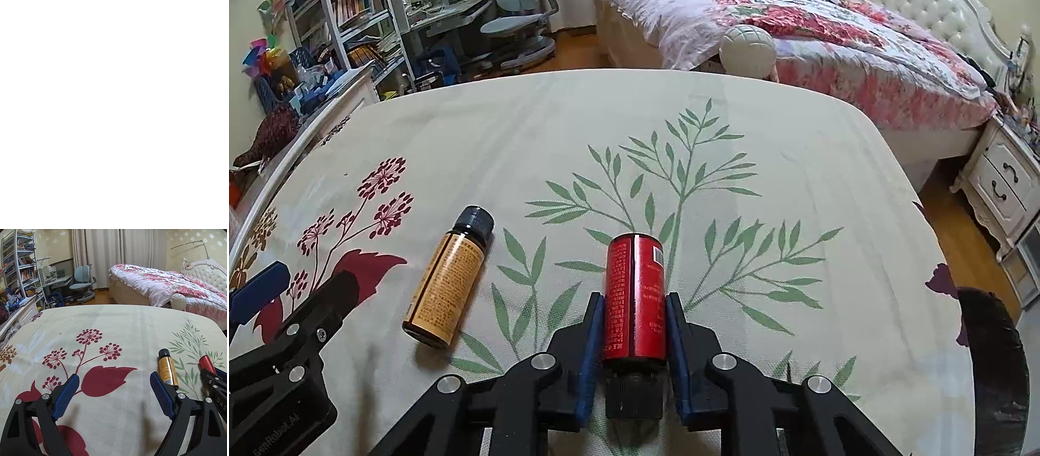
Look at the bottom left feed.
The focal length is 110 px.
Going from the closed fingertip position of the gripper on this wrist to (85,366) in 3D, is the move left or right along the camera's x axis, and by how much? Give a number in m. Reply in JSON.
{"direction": "left", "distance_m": 0.046}

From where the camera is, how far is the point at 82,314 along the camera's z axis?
0.31m

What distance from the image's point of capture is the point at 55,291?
198.2cm

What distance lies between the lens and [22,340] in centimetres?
23.7

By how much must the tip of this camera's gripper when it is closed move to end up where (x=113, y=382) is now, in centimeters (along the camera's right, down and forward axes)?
(0.0, 1.7, 1.8)

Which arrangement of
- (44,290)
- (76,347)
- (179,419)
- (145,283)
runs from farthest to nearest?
(44,290) > (145,283) > (76,347) > (179,419)

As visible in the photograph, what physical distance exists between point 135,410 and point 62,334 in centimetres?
22.4

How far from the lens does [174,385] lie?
112mm

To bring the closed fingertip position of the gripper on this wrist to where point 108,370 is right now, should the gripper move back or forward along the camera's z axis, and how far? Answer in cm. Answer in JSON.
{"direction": "forward", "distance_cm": 3.3}

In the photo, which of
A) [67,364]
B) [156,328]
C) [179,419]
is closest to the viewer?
[179,419]

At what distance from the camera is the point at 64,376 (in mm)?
155

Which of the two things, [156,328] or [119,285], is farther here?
[119,285]

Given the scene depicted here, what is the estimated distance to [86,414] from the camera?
112 mm

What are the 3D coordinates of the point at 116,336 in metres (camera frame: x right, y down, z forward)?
(0.007, -0.012, 0.222)

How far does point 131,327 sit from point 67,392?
0.20 meters

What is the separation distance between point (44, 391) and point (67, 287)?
8.757 feet

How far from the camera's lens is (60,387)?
0.269 feet

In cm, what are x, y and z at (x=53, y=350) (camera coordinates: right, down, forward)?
(-12.6, 1.6, 20.1)

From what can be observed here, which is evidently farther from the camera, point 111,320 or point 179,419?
point 111,320

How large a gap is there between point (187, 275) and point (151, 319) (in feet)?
9.41

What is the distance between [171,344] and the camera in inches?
7.74

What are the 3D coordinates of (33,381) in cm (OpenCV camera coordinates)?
(-14.4, 6.9, 14.4)

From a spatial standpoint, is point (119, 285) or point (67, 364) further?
point (119, 285)

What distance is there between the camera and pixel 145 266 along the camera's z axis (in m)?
2.27

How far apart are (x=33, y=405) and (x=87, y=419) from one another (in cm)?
7.6

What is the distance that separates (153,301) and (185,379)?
0.54 meters

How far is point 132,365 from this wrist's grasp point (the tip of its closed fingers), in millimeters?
50
